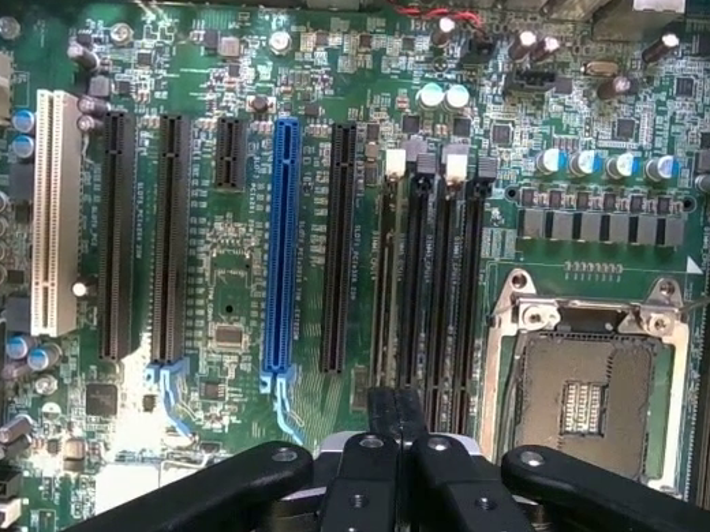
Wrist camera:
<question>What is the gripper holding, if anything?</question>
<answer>Nothing that can be seen</answer>
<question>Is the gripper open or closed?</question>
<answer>Closed</answer>
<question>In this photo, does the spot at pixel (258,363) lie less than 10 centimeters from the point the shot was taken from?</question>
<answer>No.</answer>
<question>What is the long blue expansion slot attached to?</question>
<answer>The long blue slot is on the green circuit board.</answer>
